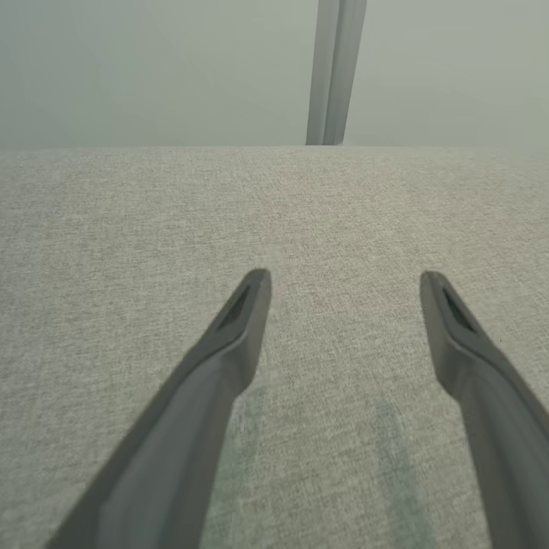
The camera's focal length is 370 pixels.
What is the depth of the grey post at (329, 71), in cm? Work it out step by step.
Actual size ≈ 7.0 cm
Opposite edges: (312, 70), (354, 74)
Size in pixels = sqrt((354 - 312)^2 + (74 - 70)^2) = 42 px
Distance from the camera = focal length * actual size / size in pixels = 370 * 7.0 / 42 = 61.7 cm
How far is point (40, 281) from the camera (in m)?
0.157
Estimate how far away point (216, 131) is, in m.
0.581
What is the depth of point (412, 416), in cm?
13.3
